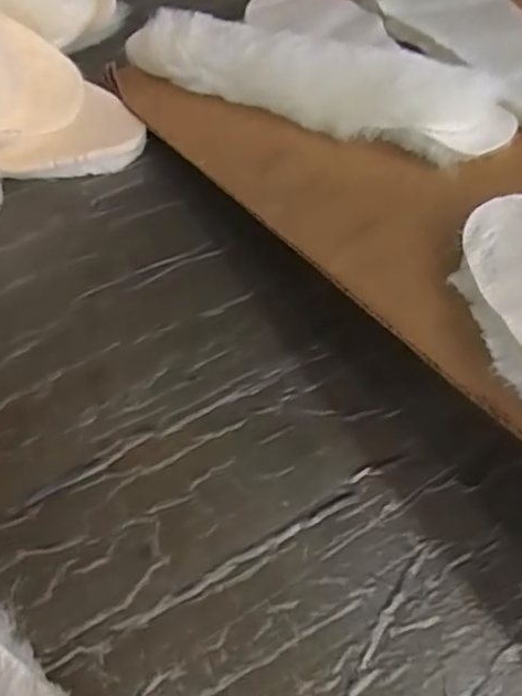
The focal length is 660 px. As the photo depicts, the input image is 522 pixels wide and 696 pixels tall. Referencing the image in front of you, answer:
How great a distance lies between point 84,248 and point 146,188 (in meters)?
0.066

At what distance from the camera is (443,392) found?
0.380 metres

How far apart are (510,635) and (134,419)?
213 millimetres

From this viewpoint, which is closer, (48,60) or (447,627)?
(447,627)

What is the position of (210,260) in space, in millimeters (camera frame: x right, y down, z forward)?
(-33, -58, 423)

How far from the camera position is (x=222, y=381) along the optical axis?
0.382m

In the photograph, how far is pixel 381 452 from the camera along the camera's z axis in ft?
1.195

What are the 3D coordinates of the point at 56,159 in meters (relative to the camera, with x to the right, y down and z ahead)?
(-0.140, -0.130, 0.437)

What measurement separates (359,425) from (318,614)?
9.9 cm

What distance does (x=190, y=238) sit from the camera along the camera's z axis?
0.433 metres

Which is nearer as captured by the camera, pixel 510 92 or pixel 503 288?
pixel 503 288

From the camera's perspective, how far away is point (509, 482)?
1.177 feet

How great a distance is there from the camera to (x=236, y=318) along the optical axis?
15.90 inches

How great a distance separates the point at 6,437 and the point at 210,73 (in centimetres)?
27.1

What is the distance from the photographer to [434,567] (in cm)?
33.7

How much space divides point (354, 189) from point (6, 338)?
225 mm

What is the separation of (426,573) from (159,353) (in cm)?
18.4

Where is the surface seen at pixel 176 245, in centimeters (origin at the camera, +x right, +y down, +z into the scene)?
(-5.6, -6.9, 42.8)

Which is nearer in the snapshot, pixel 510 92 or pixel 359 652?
pixel 359 652

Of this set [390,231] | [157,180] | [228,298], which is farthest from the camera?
[157,180]

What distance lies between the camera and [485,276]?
31.1 cm

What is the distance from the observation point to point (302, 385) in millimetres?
384

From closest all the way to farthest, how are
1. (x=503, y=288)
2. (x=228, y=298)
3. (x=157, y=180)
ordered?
(x=503, y=288), (x=228, y=298), (x=157, y=180)
